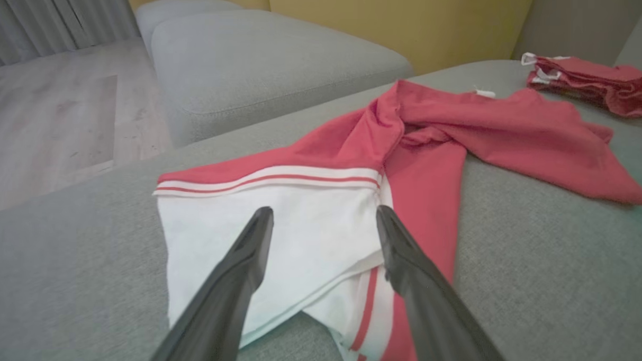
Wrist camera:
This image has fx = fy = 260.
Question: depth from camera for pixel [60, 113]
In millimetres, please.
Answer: 1304

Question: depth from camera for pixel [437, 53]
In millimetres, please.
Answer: 650

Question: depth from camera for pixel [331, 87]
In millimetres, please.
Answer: 527

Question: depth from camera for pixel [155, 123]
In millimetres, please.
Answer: 1159

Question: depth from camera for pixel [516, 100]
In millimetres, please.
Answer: 262

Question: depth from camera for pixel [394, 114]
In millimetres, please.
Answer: 208

